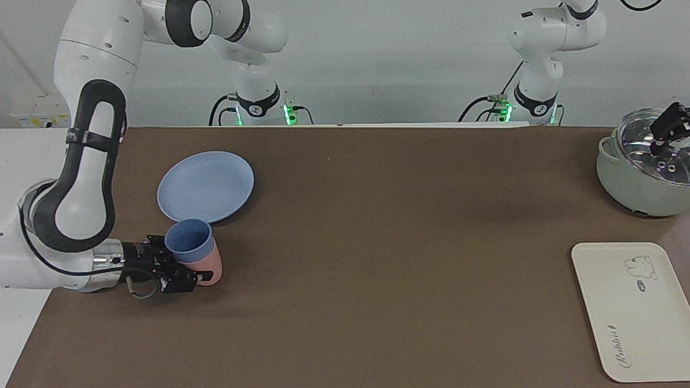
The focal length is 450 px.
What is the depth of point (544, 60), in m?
1.174
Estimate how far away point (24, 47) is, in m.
1.661
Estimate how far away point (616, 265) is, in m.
0.998
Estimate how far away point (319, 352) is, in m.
0.881
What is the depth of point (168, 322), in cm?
90.8
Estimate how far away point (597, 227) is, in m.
1.064
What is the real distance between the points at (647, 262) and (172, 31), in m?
1.075
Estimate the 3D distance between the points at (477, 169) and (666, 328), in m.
0.552
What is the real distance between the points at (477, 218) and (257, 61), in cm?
72.0
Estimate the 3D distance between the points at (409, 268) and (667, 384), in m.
0.548
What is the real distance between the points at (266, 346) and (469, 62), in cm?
140.0
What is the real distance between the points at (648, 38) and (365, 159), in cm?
133.8
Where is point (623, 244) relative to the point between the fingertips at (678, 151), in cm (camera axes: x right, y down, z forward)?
4.8, 17.6, 28.1
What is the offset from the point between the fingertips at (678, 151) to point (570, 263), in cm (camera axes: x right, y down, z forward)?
-8.4, 21.6, 25.4
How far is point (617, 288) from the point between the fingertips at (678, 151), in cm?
34.7
